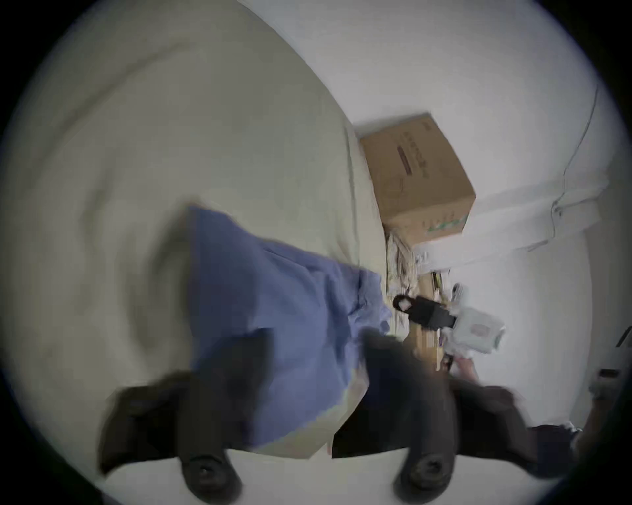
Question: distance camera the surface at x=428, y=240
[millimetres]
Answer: Around 1115 mm.

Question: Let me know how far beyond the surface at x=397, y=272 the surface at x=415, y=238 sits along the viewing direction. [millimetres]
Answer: Close to 299 mm.

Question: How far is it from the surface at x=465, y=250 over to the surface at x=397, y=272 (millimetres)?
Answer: ~2624 mm

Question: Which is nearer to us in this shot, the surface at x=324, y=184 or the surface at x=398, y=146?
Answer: The surface at x=324, y=184, I think.

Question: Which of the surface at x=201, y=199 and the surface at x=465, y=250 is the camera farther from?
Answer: The surface at x=465, y=250 lies farther out.

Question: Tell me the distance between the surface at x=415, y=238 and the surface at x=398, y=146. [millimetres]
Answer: Close to 573 mm.

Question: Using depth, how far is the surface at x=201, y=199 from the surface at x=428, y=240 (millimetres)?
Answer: roughly 1302 mm

